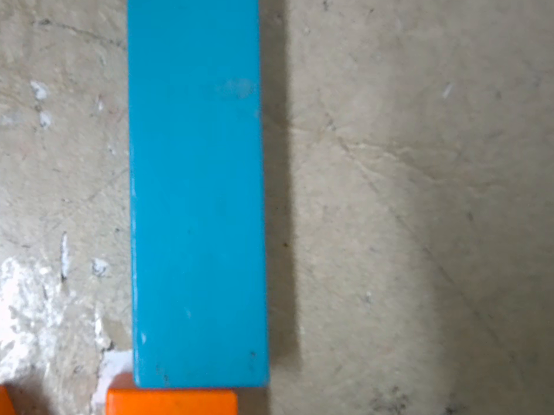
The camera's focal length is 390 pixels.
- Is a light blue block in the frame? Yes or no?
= yes
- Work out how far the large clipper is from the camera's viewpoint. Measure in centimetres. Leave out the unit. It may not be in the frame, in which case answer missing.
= missing
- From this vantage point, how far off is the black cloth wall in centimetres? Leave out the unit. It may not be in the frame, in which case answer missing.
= missing
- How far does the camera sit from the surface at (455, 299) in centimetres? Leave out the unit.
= 11.1
